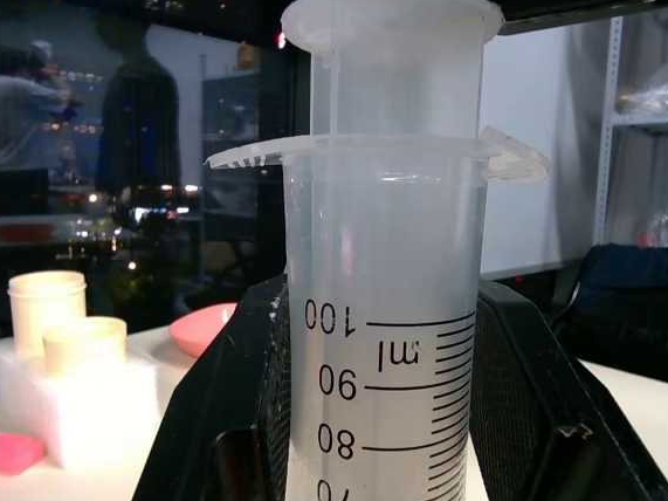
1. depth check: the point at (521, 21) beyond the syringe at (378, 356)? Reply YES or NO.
YES.
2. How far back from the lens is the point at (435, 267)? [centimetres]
The point at (435, 267) appears at a camera distance of 7.3 centimetres.
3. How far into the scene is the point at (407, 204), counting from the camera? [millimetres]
The estimated depth of the point at (407, 204) from the camera is 71 millimetres.
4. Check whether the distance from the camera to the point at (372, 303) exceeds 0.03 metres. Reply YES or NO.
YES.
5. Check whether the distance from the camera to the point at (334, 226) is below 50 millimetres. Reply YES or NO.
NO.
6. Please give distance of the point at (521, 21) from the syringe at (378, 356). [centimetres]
The distance of the point at (521, 21) from the syringe at (378, 356) is about 7.4 centimetres.
